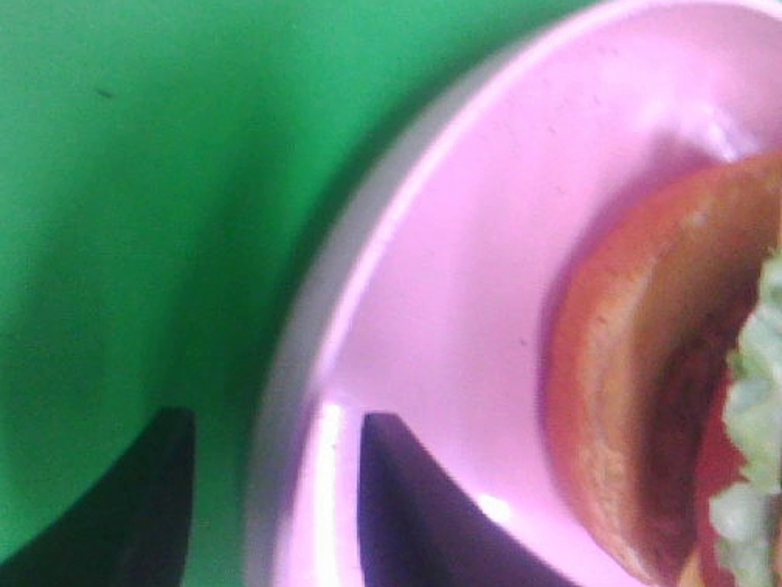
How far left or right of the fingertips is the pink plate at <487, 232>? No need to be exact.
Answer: 4cm to the right or so.
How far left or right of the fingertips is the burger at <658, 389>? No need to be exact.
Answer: 7cm to the right or so.
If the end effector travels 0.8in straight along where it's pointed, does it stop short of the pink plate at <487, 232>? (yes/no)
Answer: yes
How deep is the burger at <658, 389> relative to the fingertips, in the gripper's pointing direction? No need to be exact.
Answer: Something like 3cm.
